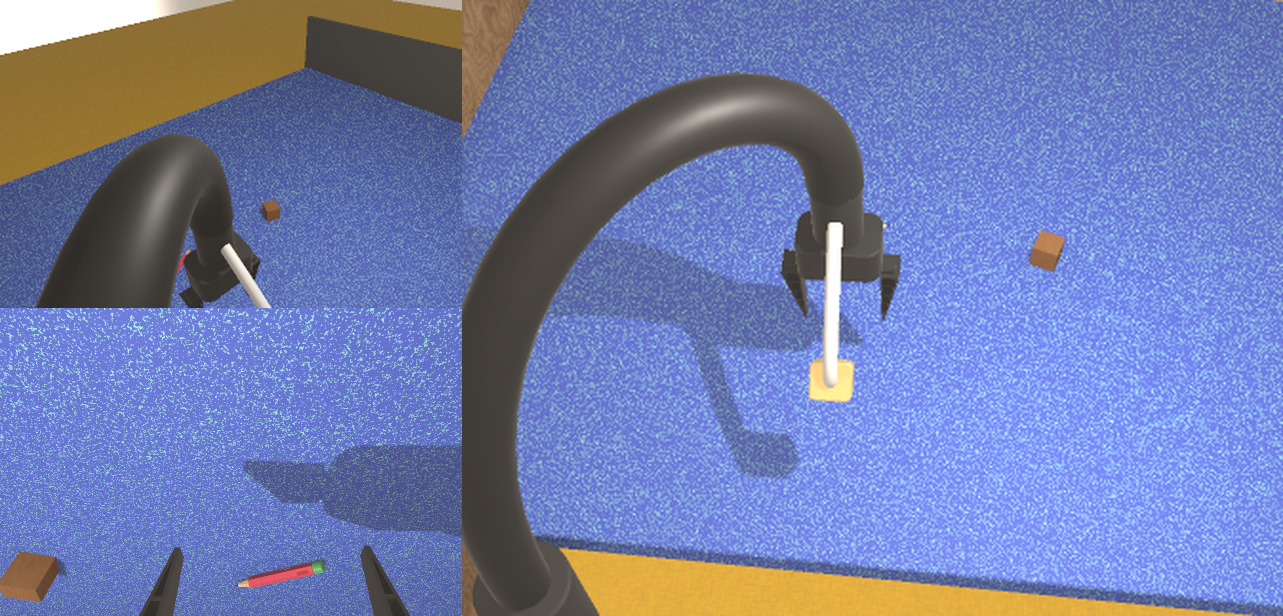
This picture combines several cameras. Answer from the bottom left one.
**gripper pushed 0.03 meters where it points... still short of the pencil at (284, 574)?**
Yes

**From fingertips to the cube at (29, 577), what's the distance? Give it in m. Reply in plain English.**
It measures 0.259 meters.

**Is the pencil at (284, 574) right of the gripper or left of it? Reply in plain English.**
Right, that's it.

